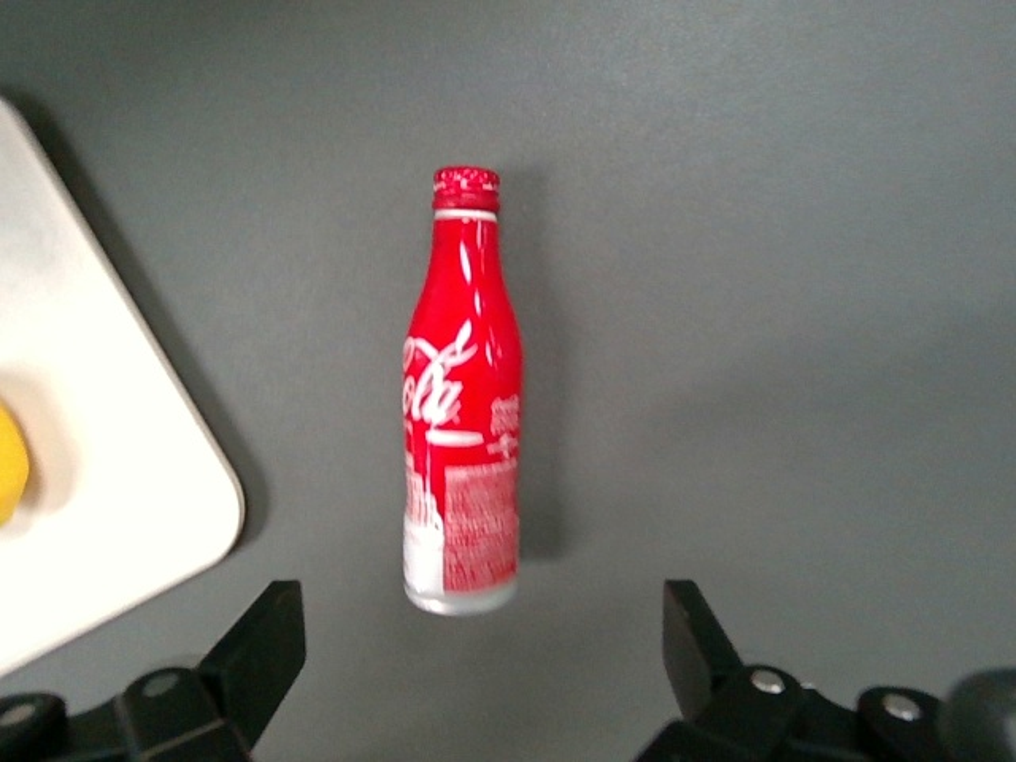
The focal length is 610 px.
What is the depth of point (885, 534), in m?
0.282
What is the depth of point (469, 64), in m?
0.275
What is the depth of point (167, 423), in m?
0.314
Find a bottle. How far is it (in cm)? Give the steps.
Pixel: (461, 445)
Edge pixels: (457, 615), (467, 167)
Size in the image = sqrt((467 - 457)^2 + (615 - 167)^2) = 448 px
Actual size ≈ 18.5 cm
Distance = focal length * actual size / size in the image = 610 * 18.5 / 448 = 25.2 cm
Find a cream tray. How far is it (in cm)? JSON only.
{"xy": [111, 477], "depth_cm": 32.3}
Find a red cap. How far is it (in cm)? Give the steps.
Pixel: (467, 184)
Edge pixels: (433, 187), (498, 190)
Size in the image = sqrt((498 - 433)^2 + (190 - 187)^2) = 65 px
Actual size ≈ 2.7 cm
Distance = focal length * actual size / size in the image = 610 * 2.7 / 65 = 25.3 cm
